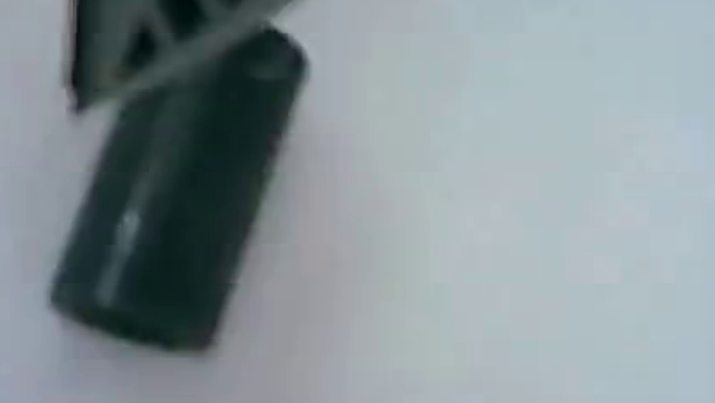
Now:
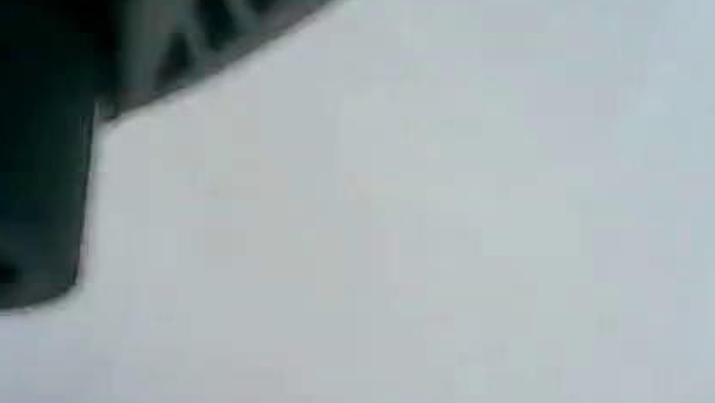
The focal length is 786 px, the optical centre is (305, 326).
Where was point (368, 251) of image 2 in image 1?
[347, 381]
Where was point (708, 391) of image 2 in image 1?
out of view
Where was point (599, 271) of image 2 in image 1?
[546, 364]
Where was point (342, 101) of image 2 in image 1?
[301, 266]
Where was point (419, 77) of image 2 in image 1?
[357, 236]
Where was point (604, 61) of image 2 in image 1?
[502, 195]
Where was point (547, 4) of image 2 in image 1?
[444, 162]
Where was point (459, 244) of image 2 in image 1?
[420, 361]
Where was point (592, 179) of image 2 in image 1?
[518, 289]
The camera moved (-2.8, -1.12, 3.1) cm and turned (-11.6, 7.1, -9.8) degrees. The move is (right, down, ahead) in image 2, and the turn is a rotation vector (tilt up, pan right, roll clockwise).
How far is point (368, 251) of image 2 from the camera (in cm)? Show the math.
Match in image 1: (347, 381)
Lens distortion: small
Corrected for the turn = (347, 381) rotated by (11.6, -7.1, 9.8) degrees = (253, 220)
Parallax in x = 253 − 368 = -115 px
Pixels from centre = 253 − 305 = -52 px
Depth = (focal length × move right − pixels from centre × move ahead) / parallax = (786 × (-2.8) − (-52) × 3.1) / (-115) = (-2200.8 − (-161.2)) / (-115) = -2039.6 / (-115) = 17.7 cm
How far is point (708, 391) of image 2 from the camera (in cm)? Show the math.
Match in image 1: out of view, so can't triangulate
Estimated depth ≈ 18.2 cm
